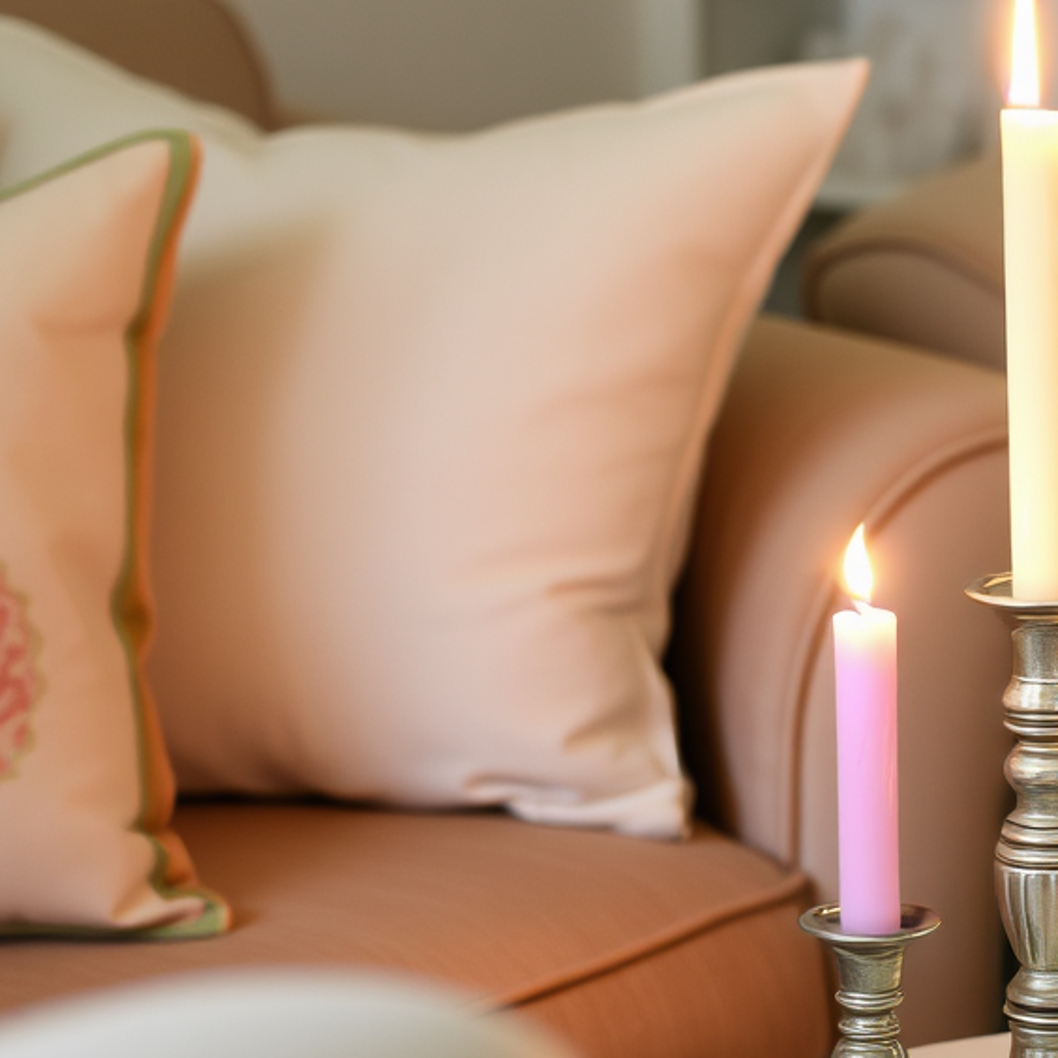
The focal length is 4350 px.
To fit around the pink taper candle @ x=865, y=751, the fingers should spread 0.02 m.
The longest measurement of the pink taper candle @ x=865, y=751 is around 0.14 m.
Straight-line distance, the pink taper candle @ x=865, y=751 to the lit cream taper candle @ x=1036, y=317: 0.16 m.
